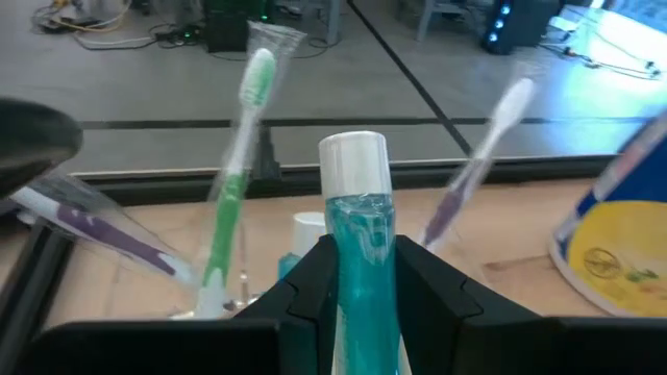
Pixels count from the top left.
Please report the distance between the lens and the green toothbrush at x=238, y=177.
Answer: 0.2 meters.
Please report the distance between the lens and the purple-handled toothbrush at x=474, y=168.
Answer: 0.2 meters.
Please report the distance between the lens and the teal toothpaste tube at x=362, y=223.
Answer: 0.1 meters.
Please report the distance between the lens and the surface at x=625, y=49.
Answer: 3.6 meters.
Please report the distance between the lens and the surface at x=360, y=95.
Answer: 2.4 meters.
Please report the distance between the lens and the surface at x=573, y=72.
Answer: 3.3 meters.
